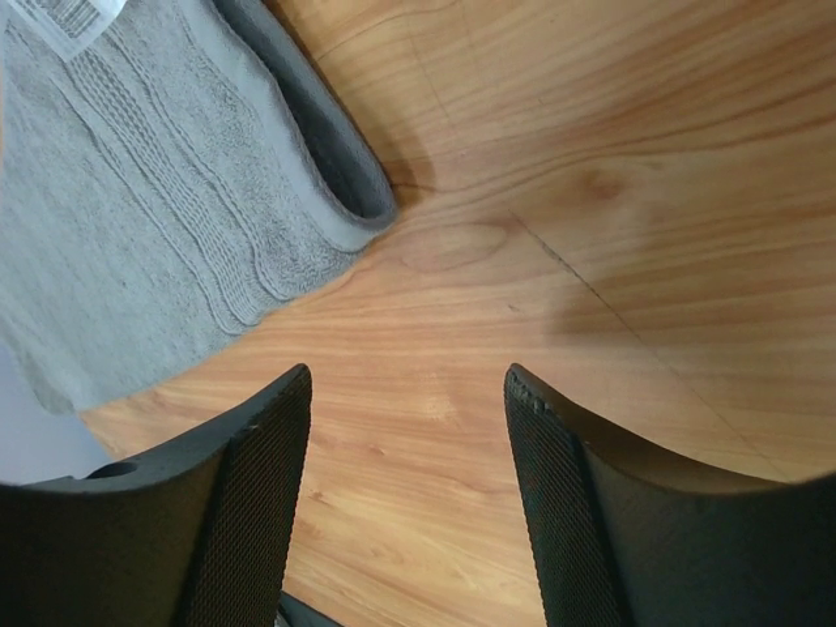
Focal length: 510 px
Q1. how far the grey terry-cloth towel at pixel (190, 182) from gripper fingers
(1) 14.1 cm (2) 6.8 cm
A1. 1

